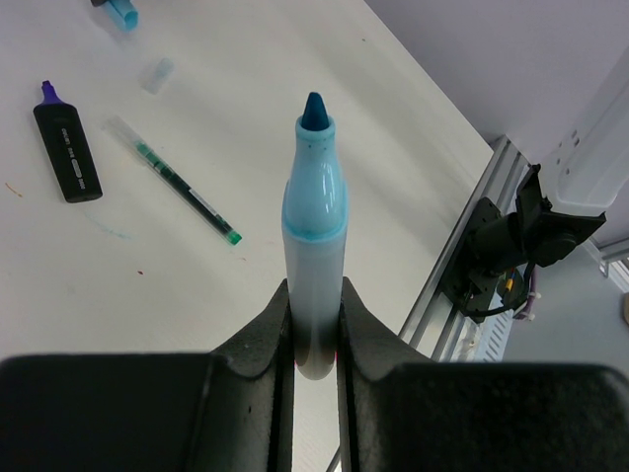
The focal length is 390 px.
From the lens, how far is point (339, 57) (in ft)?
1.71

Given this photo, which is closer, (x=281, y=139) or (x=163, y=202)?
(x=163, y=202)

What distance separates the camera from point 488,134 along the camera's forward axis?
710 mm

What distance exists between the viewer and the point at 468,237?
490 millimetres

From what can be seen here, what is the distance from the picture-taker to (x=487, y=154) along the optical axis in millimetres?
638

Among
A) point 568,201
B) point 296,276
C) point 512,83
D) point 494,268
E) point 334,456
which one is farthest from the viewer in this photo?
point 512,83

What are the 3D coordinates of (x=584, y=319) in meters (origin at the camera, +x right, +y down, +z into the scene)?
(0.419, 0.130, 0.590)

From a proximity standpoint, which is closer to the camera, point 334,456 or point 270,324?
point 270,324

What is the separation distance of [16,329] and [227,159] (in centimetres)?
20.7

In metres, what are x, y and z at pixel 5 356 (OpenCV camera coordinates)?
(-0.181, 0.071, 0.227)

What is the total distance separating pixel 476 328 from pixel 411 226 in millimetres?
141

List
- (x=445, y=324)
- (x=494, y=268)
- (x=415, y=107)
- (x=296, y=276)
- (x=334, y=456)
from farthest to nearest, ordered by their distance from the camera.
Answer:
(x=415, y=107) > (x=494, y=268) > (x=445, y=324) > (x=334, y=456) > (x=296, y=276)

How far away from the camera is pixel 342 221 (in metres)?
0.08

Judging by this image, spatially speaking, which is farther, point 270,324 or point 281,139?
point 281,139

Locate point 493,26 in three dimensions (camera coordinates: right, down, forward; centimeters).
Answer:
(28.3, -33.3, 60.6)

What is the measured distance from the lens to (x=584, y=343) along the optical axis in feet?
1.85

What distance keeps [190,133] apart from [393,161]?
0.844 feet

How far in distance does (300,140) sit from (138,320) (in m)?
0.25

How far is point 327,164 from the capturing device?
7.3 cm

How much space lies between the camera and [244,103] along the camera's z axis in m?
0.40

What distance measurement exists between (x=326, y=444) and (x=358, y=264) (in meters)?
0.17

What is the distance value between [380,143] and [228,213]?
0.24m

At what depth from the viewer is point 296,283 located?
0.310 ft
